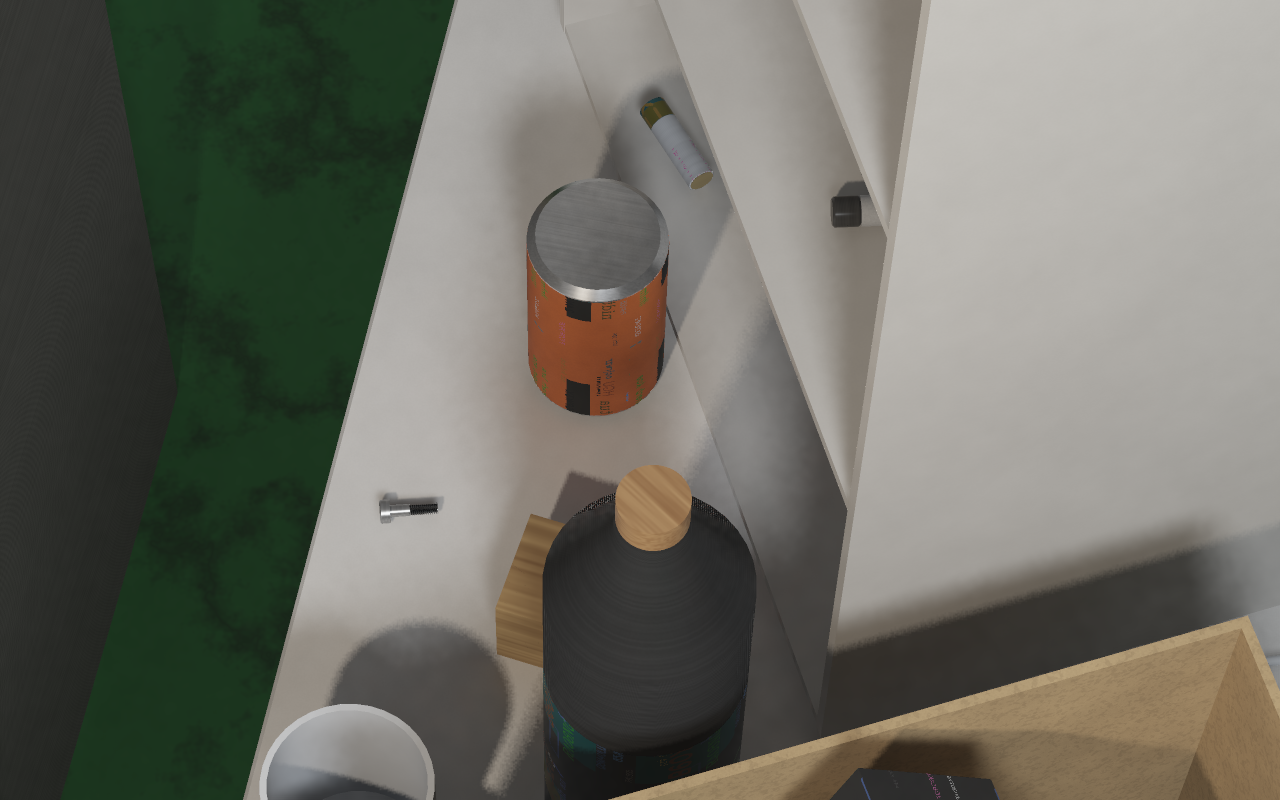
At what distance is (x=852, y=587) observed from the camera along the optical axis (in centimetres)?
168.4

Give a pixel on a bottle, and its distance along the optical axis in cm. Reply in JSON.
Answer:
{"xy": [644, 640], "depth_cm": 157.3}

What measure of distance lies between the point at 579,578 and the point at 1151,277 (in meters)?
0.260

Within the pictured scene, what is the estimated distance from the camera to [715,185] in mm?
1958

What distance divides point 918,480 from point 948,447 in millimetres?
26

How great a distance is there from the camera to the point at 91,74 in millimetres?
2463

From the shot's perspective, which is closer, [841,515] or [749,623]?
[749,623]

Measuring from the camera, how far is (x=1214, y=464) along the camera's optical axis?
1.690m

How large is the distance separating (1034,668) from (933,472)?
25.7cm

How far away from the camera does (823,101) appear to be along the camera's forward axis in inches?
67.57

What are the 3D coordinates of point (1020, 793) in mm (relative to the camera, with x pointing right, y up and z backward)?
(166, -171, -1708)

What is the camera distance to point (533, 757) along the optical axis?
1.820m

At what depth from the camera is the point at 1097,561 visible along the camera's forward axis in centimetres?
174.4

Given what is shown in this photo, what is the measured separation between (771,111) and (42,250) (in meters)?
0.825

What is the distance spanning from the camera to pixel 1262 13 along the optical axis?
135.6 cm

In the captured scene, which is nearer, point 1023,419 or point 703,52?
point 1023,419

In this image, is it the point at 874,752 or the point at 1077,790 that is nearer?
the point at 874,752

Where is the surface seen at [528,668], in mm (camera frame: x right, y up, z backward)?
(-52, -126, -1841)

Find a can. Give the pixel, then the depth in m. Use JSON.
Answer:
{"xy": [596, 296], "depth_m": 1.797}
